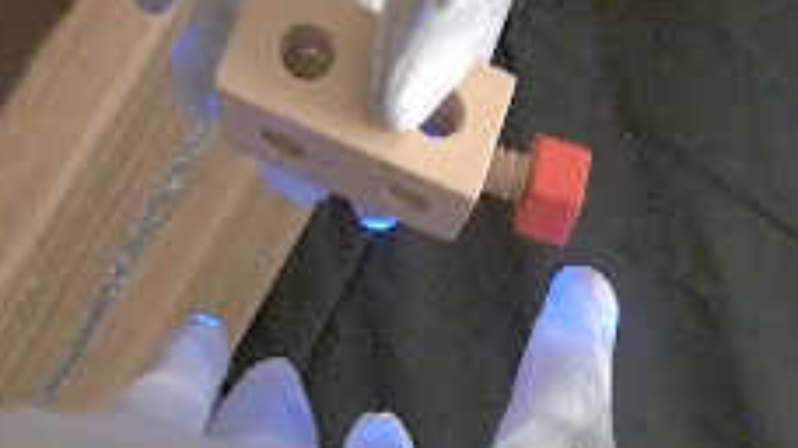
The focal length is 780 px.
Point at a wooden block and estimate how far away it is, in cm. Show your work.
Pixel: (299, 124)
Edges: (228, 45), (488, 167)
Size in pixels = √((488 - 228)² + (167 - 45)²) = 287 px
Actual size ≈ 6.5 cm
Depth = focal length · actual size / size in pixels = 780 · 6.5 / 287 = 17.7 cm
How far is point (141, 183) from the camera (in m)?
0.354
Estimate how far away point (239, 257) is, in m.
0.529
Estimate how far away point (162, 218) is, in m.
0.393
